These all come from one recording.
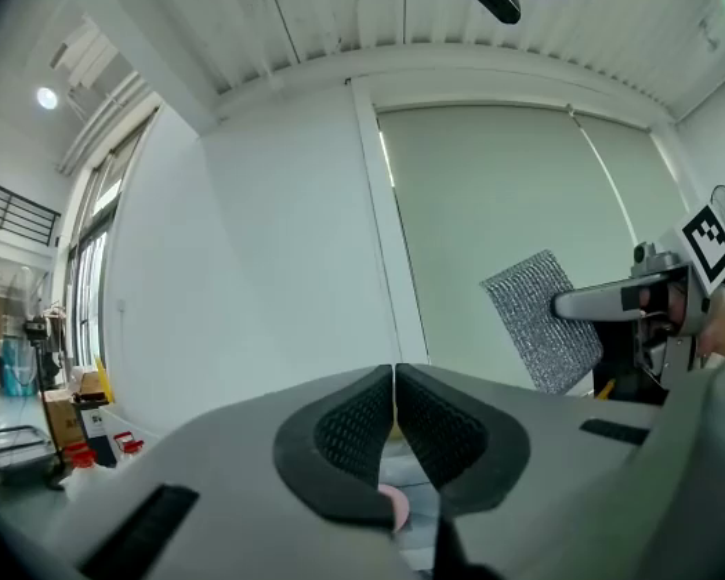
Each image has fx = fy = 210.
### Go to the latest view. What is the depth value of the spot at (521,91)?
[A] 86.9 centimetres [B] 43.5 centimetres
[A] 86.9 centimetres

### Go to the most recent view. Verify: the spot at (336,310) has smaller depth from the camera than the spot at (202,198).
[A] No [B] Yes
[B] Yes

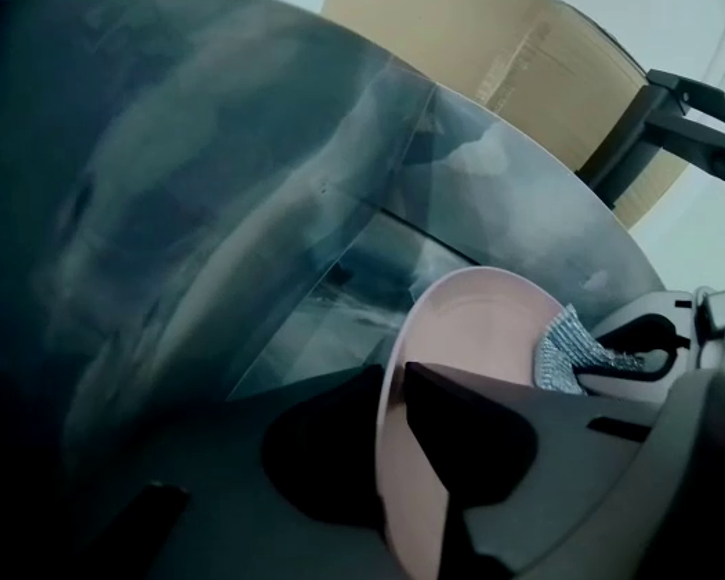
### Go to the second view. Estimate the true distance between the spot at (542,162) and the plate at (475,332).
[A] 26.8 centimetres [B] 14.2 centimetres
[B] 14.2 centimetres

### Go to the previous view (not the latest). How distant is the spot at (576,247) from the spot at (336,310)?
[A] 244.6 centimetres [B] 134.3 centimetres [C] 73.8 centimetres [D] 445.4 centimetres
[B] 134.3 centimetres

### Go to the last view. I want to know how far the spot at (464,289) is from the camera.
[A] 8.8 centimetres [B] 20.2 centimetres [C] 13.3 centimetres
[C] 13.3 centimetres

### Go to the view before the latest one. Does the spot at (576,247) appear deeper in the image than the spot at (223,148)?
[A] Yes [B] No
[B] No

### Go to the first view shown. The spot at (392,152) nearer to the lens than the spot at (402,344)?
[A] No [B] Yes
[A] No

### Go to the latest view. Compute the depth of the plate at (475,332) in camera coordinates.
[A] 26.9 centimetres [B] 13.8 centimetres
[B] 13.8 centimetres

